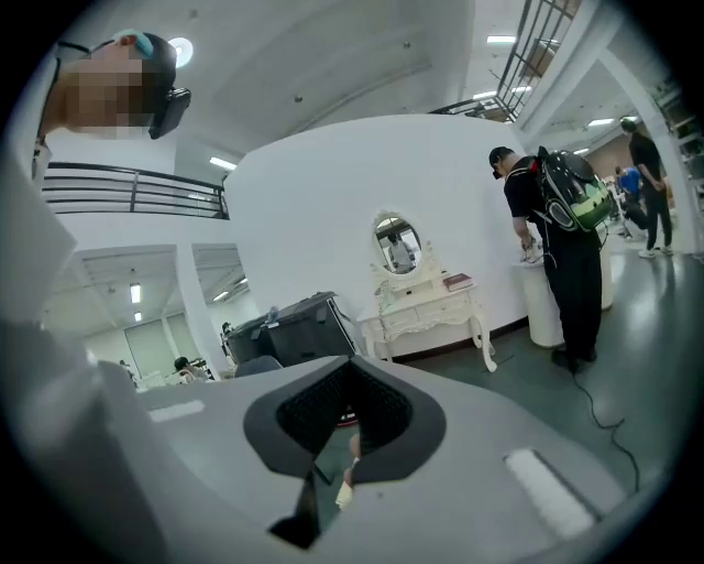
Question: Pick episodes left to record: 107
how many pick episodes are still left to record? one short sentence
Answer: There are 107 pick episodes left to record.

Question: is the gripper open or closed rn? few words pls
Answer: Open, jaws apart

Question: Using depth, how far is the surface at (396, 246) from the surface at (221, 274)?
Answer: Roughly 5.32 m in a straight line.

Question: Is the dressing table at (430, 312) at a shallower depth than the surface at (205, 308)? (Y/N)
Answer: Y

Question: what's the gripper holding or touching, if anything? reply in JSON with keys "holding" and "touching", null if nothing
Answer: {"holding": null, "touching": null}

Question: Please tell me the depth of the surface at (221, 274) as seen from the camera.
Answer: 4.43 m or so.

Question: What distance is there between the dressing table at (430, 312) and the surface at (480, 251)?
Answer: My estimate is 0.80 m.

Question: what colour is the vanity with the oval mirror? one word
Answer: White

